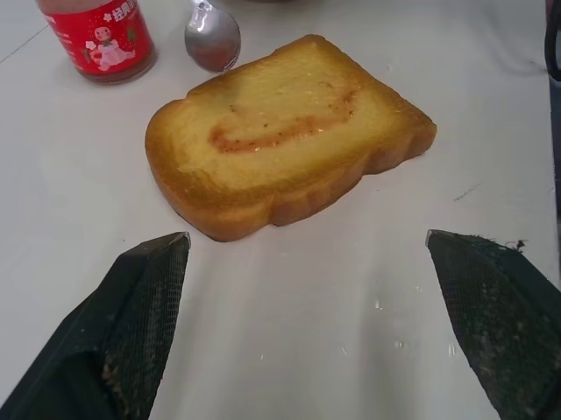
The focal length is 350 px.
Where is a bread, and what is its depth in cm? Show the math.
Location: (267, 142)
Edges: (167, 199), (379, 81)
Apparent span = sqrt((379 - 167)^2 + (199 - 81)^2) = 243 px
Actual span ≈ 13.3 cm
Depth = focal length * actual span / apparent span = 350 * 13.3 / 243 = 19.2 cm
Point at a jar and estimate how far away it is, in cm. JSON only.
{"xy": [103, 35], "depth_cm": 21.4}
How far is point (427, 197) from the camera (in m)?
0.18
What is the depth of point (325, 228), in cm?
17.1
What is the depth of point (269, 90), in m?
0.20
